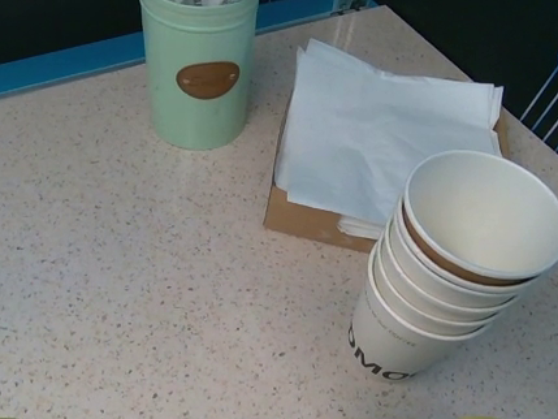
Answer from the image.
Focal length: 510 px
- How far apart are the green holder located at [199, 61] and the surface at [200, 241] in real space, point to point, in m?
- Approximately 0.159 meters.
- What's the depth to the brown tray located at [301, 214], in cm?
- It's about 45.2 centimeters away.
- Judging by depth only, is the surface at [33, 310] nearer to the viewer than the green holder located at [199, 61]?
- yes
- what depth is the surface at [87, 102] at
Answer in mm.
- Estimated at 558 millimeters.
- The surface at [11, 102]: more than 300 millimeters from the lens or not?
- yes
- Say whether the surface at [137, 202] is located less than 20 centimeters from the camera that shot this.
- no
